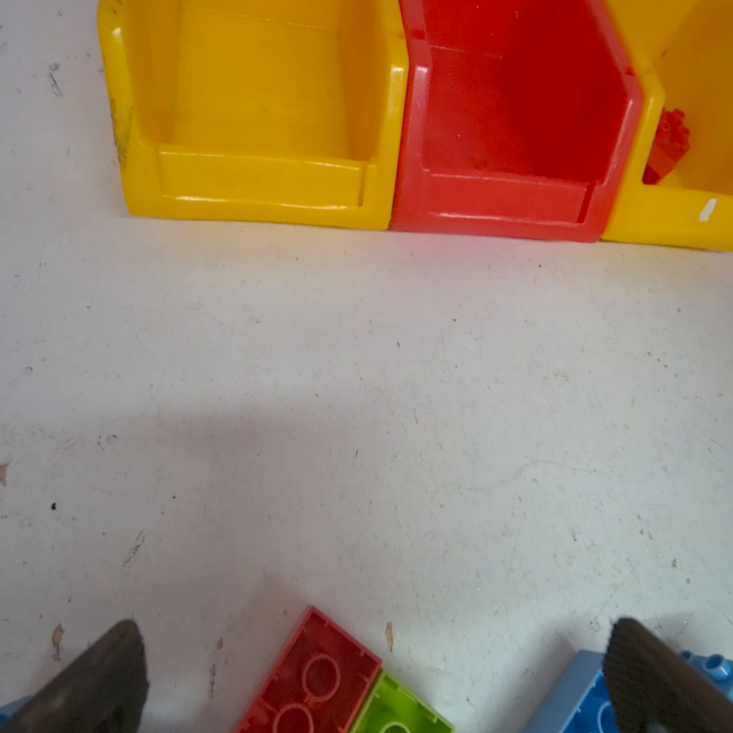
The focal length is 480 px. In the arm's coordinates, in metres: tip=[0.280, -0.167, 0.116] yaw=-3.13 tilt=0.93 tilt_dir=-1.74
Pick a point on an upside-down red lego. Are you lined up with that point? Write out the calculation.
Upside-down red lego: at (296, 712)
Going straight down, the gripper lands at: (313, 639)
Error right in the image ≈ -0.004 m
Error up in the image ≈ -0.021 m
Image right, in the arm's axes = (cos(yaw), sin(yaw)) = (cos(-3.13), sin(-3.13)) = (-1.000, -0.012)
Image up, in the arm's axes = (-sin(yaw), cos(yaw)) = (0.012, -1.000)
Move = error right × image right + error up × image up = -0.004 × (-1.000, -0.012) + (-0.021) × (0.012, -1.000) = (0.004, 0.021) m
Goal = tip + move = (0.280, -0.167) + (0.004, 0.021) = (0.284, -0.146) m
Distance to move = √(0.004² + 0.021²) = 0.021 m
Lined up (within 0.02 m)? 0.021 ≥ 0.02, so no
